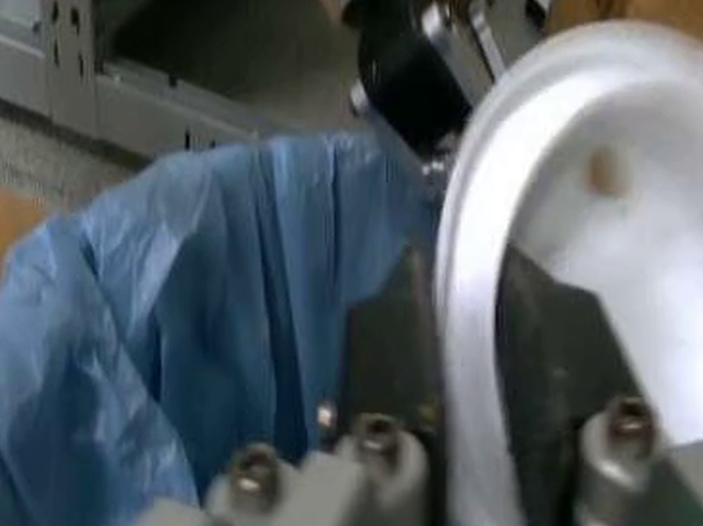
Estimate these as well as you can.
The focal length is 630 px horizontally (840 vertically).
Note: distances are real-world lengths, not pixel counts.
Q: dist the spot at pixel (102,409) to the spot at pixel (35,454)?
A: Roughly 2.2 cm in a straight line.
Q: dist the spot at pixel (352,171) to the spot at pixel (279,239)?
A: Roughly 3.5 cm in a straight line.
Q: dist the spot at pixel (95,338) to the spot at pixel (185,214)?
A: Roughly 4.3 cm in a straight line.
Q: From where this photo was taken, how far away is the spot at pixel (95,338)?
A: I'd say 21.6 cm.
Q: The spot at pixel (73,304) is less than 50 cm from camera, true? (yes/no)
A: Yes
